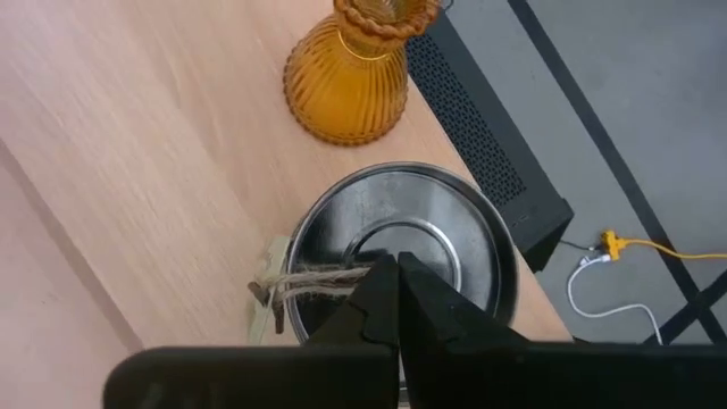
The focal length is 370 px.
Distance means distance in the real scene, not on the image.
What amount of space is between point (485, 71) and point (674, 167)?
85.1 centimetres

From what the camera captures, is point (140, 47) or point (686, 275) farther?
point (686, 275)

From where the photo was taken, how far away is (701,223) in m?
1.427

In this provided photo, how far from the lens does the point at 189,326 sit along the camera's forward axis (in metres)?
0.184

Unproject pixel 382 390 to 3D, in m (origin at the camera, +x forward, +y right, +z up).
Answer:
(0.036, 0.002, -0.018)

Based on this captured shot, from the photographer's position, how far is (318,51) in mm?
164

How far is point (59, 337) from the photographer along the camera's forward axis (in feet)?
0.985

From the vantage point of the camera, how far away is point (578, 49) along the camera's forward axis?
137.9cm

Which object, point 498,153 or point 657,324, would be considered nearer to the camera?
point 498,153

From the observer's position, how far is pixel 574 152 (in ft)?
4.430

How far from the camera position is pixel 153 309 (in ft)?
0.597

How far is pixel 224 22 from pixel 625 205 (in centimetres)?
159.3

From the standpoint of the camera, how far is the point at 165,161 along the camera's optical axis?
18.7 cm

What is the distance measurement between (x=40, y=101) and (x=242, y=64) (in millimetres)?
98

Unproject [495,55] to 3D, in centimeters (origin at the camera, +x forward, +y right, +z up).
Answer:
(132.0, 48.7, 54.7)

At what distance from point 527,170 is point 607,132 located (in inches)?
42.29
